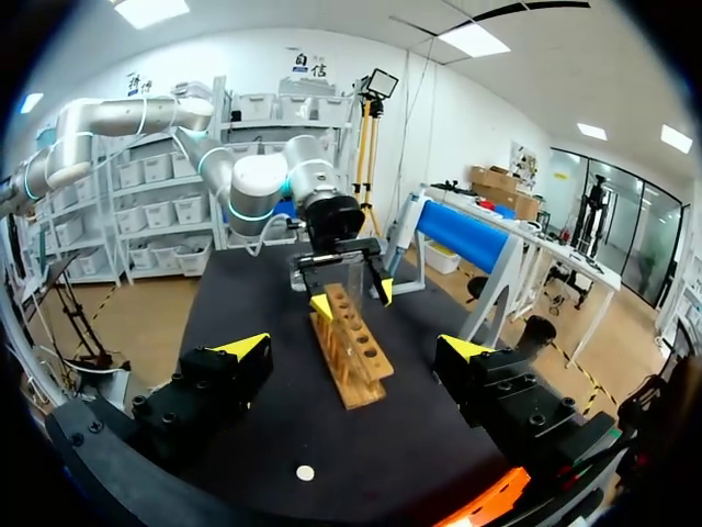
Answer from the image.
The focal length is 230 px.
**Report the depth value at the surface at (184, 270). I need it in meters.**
1.642 m

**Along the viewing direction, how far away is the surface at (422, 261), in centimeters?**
60.6 cm

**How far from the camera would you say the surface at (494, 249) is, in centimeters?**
31.0 cm

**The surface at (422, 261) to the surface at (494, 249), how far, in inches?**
11.7 in

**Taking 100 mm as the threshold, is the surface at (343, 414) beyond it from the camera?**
Yes

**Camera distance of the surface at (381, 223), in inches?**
115.0 in

